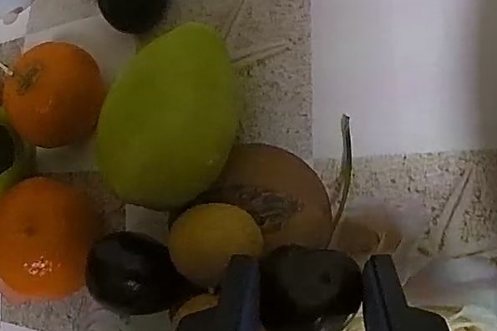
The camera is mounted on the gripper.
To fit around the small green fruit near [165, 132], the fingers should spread 4cm.
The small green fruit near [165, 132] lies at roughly 13cm from the camera.
